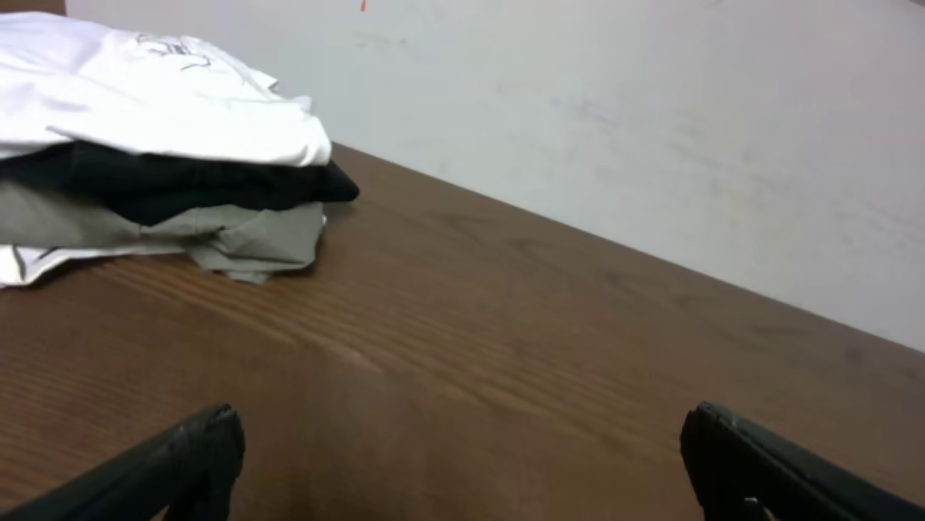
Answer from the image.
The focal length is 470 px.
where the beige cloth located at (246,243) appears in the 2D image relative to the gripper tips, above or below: Above
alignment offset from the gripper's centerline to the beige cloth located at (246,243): Left by 151 mm / down by 58 mm
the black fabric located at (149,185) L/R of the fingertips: Left
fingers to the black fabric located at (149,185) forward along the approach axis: 201 mm
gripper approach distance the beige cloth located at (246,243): 223 mm
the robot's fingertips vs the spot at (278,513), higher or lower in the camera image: Higher
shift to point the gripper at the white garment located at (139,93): Left by 207 mm / up by 38 mm
